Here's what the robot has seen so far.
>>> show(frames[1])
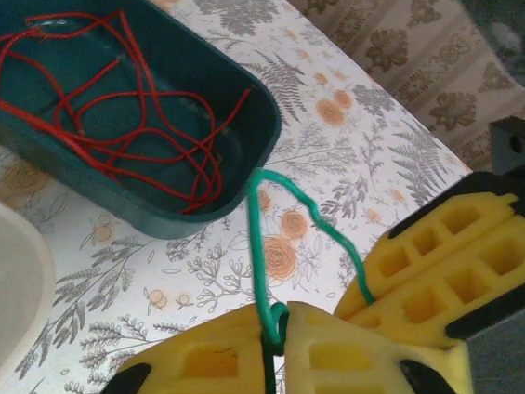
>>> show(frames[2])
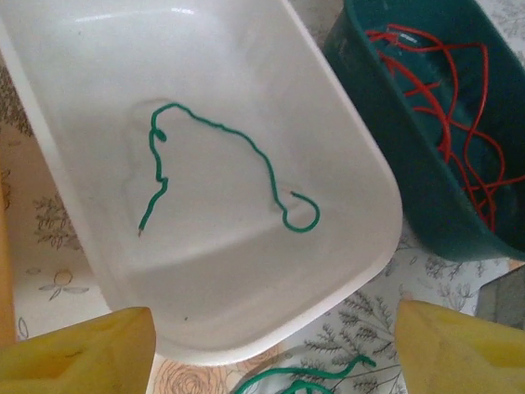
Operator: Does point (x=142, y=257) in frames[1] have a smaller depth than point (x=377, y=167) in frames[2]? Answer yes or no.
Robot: no
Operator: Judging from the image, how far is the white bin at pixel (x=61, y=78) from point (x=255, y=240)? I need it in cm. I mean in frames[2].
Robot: 15.8 centimetres
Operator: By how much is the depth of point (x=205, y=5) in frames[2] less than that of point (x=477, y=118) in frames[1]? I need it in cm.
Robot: 27.1 centimetres
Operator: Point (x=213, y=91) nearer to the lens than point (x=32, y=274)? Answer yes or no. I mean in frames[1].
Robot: no
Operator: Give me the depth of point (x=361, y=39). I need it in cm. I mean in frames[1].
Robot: 56.1 centimetres
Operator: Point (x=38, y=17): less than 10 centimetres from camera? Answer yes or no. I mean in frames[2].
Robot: no
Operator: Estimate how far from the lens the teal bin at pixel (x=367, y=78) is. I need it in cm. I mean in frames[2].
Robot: 25.6 centimetres
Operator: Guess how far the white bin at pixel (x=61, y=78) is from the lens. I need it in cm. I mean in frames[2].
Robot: 22.3 centimetres
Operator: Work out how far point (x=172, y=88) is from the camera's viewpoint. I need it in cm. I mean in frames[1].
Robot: 34.6 centimetres
